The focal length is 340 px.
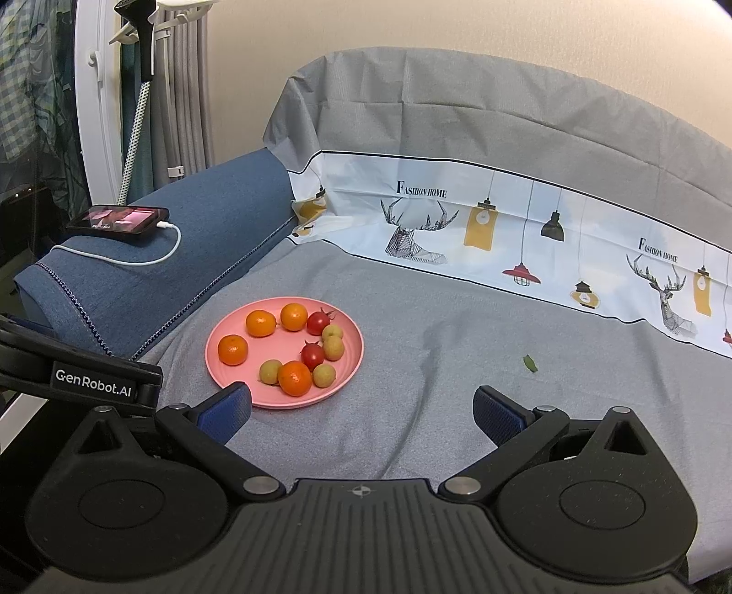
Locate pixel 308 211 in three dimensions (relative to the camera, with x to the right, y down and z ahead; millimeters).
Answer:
(-124, -213, 748)

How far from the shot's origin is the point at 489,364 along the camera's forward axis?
439 millimetres

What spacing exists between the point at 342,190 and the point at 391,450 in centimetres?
60.6

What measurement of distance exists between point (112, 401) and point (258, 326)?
34.2 centimetres

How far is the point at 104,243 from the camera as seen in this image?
0.341 metres

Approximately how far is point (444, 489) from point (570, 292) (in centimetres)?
66.3

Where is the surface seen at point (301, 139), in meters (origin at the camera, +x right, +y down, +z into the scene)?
(-0.141, -0.382, 0.709)

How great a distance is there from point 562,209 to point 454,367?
1.630ft

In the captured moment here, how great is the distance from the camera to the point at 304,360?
0.405 meters

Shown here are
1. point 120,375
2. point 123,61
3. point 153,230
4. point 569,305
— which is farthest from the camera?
point 123,61

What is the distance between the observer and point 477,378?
16.41 inches

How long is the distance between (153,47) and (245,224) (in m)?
0.602

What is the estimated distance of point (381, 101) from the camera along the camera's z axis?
2.188ft

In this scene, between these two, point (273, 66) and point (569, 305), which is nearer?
point (569, 305)

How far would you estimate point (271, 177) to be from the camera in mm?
653

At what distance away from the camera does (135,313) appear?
352mm

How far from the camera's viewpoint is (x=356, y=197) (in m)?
0.770

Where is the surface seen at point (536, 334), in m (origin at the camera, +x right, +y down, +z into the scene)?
(0.274, 0.044, 0.493)

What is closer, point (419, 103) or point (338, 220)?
point (419, 103)

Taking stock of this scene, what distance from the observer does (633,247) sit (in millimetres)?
619

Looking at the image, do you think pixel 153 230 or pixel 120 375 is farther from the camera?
pixel 153 230

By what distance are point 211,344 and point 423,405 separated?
0.896ft

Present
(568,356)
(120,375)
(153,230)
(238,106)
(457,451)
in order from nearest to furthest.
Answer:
1. (120,375)
2. (457,451)
3. (153,230)
4. (568,356)
5. (238,106)
